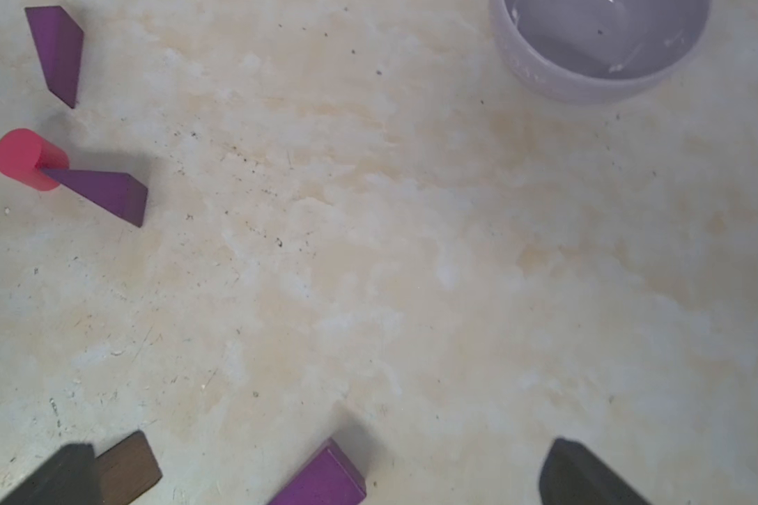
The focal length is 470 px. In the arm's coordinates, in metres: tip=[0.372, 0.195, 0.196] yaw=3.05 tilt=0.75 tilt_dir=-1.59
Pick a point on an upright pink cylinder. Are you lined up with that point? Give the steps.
Upright pink cylinder: at (22, 157)
Spot straight below the gripper: (346, 376)
Error right in the image ≈ -0.194 m
Error up in the image ≈ 0.115 m
Image right, in the arm's axes = (cos(yaw), sin(yaw)) = (cos(3.05), sin(3.05)) = (-0.996, 0.091)
Image up, in the arm's axes = (-sin(yaw), cos(yaw)) = (-0.091, -0.996)
Move = error right × image right + error up × image up = -0.194 × (-0.996, 0.091) + 0.115 × (-0.091, -0.996) = (0.183, -0.132) m
Target = tip + move = (0.372, 0.195) + (0.183, -0.132) = (0.555, 0.063) m
Length of the move = √(0.183² + (-0.132)²) = 0.226 m
Lined up (within 0.02 m)? 0.226 ≥ 0.02, so no
